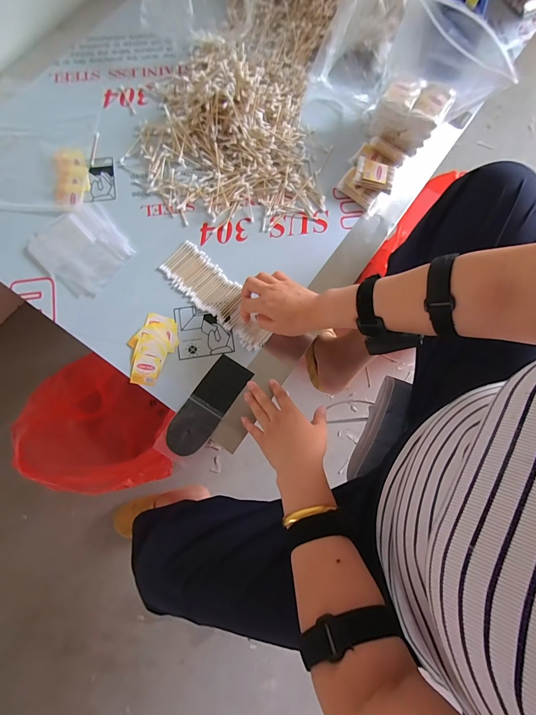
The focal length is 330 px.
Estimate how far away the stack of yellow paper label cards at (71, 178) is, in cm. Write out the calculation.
Endpoints: (70, 149), (71, 207)
Real span ~ 10.3 cm
Span in pixels = sqrt((71 - 70)**2 + (207 - 149)**2) = 58 px
Distance from the camera = focal length * real span / span in pixels = 330 * 10.3 / 58 = 58.6 cm
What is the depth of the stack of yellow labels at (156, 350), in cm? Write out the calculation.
Endpoints: (170, 318), (130, 382)
Real span ~ 12.2 cm
Span in pixels = sqrt((170 - 130)**2 + (382 - 318)**2) = 75 px
Distance from the camera = focal length * real span / span in pixels = 330 * 12.2 / 75 = 53.7 cm
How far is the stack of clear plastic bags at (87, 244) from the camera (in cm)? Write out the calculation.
Endpoints: (42, 228), (102, 288)
Real span ~ 14.4 cm
Span in pixels = sqrt((102 - 42)**2 + (288 - 228)**2) = 85 px
Distance from the camera = focal length * real span / span in pixels = 330 * 14.4 / 85 = 55.9 cm
